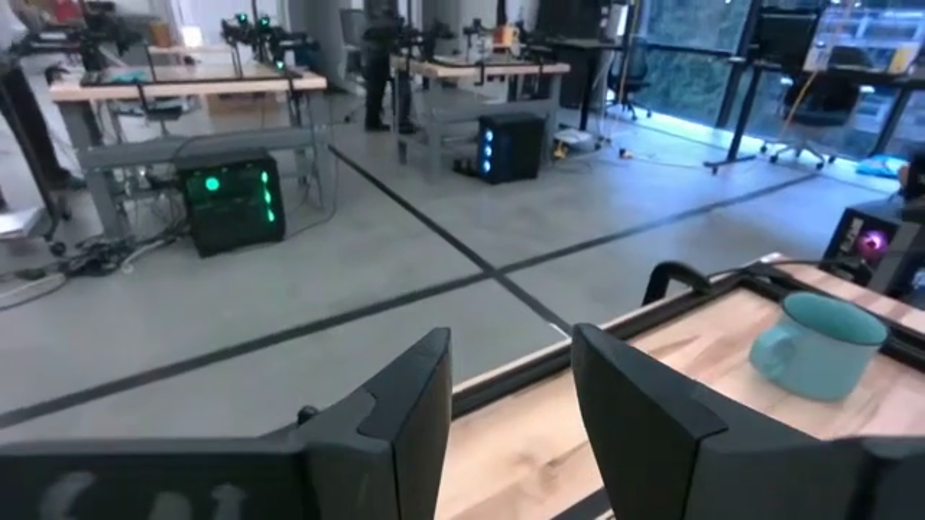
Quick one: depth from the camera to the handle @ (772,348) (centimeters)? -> 55.5
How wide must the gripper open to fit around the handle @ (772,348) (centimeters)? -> 4.7
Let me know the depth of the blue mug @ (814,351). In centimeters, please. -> 53.7
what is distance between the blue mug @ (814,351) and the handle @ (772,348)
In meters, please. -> 0.042
